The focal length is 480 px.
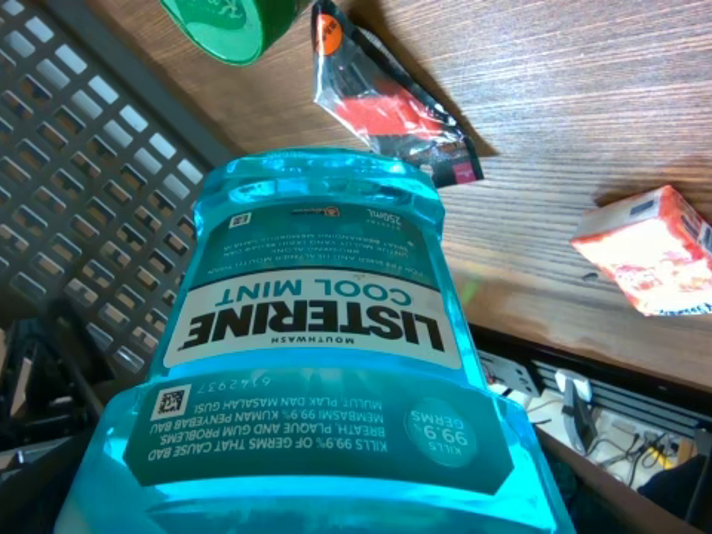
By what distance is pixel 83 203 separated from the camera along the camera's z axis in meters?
0.417

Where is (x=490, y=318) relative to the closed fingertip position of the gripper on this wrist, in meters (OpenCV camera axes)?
(0.139, 0.016, 0.392)

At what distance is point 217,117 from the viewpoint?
0.470 meters

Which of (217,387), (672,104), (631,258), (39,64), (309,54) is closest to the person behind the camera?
(217,387)

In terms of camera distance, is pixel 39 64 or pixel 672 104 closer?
pixel 672 104

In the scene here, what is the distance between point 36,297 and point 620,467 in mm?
564

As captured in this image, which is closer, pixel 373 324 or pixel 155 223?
pixel 373 324

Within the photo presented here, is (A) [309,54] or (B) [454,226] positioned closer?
(A) [309,54]

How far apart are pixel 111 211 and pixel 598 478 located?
17.85 inches

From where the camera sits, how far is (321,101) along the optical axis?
28.3 centimetres

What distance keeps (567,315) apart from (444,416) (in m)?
0.362

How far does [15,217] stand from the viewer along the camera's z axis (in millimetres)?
384

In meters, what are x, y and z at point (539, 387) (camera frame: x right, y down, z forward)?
(0.179, 0.119, 0.488)

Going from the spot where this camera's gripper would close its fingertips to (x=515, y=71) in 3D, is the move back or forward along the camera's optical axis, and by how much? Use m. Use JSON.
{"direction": "forward", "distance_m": 0.151}

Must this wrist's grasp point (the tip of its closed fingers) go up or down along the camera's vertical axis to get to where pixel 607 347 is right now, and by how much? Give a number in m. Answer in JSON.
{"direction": "down", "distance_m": 0.032}

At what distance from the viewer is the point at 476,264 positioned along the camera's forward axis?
0.419 meters

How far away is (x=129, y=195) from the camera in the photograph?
44.2 cm

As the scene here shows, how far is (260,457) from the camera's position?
0.063 meters

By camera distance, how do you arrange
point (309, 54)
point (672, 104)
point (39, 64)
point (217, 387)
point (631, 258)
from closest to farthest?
1. point (217, 387)
2. point (672, 104)
3. point (631, 258)
4. point (309, 54)
5. point (39, 64)

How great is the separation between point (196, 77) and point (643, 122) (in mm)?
358

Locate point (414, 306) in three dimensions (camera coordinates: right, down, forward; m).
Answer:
(0.011, 0.008, 0.097)

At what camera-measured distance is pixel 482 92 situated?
0.267m

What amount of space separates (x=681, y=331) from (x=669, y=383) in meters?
0.078

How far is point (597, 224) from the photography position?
273 mm

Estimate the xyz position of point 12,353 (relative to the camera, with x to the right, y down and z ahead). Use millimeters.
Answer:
(-192, 49, 252)

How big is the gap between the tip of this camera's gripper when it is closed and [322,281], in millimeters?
32

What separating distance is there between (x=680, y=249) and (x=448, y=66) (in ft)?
0.487
